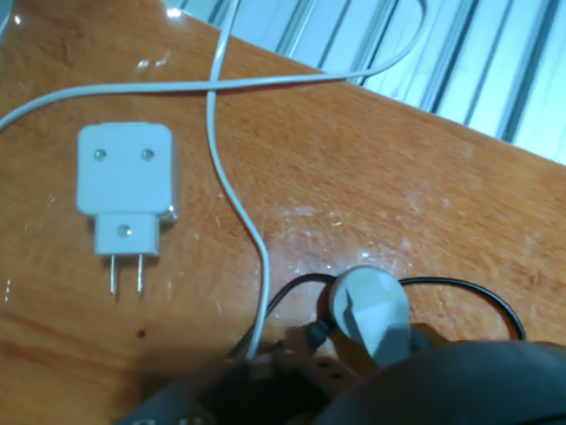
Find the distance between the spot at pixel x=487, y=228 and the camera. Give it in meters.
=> Looks like 0.295 meters.
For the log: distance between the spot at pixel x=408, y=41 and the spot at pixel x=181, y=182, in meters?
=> ~0.159 meters
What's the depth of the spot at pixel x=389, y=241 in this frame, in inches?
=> The spot at pixel x=389, y=241 sits about 11.5 inches away.
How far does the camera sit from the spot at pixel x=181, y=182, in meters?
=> Maybe 0.294 meters.
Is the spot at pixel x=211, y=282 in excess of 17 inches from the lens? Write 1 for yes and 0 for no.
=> 0
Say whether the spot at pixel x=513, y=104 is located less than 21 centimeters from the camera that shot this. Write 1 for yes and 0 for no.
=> 0
